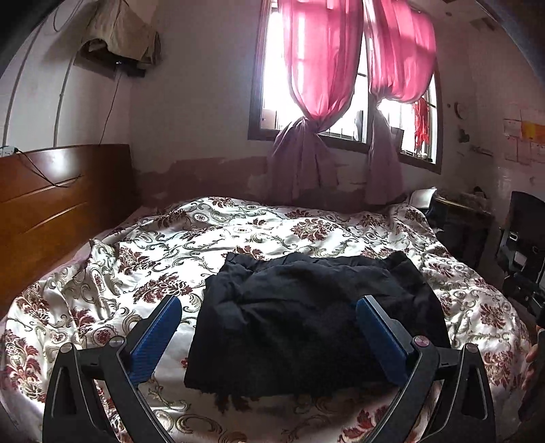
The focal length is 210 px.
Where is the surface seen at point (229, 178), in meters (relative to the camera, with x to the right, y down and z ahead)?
(-0.272, -0.392, 1.388)

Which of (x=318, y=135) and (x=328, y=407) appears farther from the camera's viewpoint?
(x=318, y=135)

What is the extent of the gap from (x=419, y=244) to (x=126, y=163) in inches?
75.93

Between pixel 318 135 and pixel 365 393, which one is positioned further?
pixel 318 135

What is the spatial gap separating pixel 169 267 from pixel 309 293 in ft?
1.46

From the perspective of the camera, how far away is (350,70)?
1.04m

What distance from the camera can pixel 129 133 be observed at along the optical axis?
3.955ft

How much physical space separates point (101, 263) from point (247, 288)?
1.815ft

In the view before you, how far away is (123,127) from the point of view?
3.621ft

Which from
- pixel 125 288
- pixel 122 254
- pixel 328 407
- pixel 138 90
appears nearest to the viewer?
pixel 328 407

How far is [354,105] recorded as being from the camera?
1.28m

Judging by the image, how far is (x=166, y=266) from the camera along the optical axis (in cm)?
59.4

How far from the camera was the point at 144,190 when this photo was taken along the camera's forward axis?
4.462 ft

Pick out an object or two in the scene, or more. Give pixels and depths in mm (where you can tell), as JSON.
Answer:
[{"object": "black chair", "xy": [525, 239]}, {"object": "black garment", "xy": [317, 320], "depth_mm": 296}, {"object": "wooden headboard", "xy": [51, 204]}, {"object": "floral bedspread", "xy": [164, 266], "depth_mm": 597}]

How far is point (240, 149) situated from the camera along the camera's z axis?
4.362 feet

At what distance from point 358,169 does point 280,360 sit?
57.74 inches

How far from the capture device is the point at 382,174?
1.37 metres

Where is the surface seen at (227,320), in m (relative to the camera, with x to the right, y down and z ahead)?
(-0.063, 0.127, 0.297)
